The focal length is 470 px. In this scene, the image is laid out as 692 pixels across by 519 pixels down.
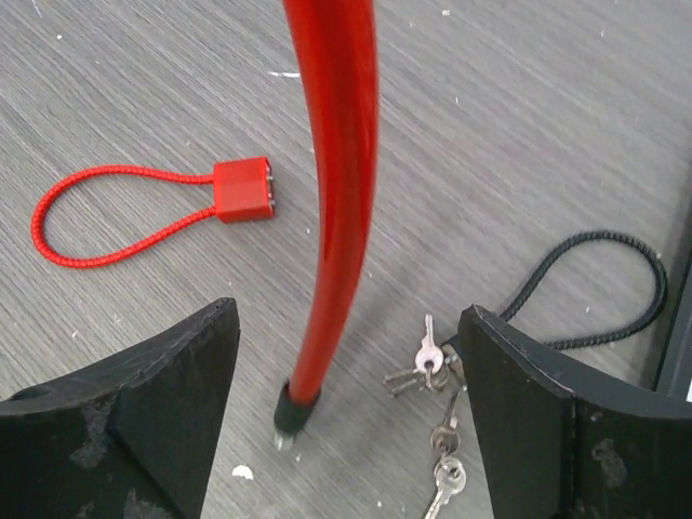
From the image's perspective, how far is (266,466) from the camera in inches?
9.03

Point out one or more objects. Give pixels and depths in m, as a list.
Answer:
- tabletop (567,131): 0.297 m

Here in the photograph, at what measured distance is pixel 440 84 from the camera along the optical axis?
0.31 meters

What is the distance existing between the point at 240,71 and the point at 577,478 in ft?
1.01

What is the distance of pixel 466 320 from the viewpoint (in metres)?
0.14

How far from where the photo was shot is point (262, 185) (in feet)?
0.85

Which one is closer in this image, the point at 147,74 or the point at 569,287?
the point at 569,287

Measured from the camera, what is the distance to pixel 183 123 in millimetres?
298

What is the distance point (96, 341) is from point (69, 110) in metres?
0.15

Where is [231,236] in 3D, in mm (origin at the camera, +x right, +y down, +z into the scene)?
(-66, -13, 271)

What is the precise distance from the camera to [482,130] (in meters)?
0.30

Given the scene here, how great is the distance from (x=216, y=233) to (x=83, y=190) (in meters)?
0.09

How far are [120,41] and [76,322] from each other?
0.640 ft

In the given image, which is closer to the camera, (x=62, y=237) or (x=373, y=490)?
(x=373, y=490)

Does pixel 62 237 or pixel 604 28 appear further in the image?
pixel 604 28

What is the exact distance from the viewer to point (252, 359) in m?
0.25

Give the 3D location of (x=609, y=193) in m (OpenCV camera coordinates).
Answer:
(0.162, -0.041, 0.282)

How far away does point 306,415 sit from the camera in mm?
232
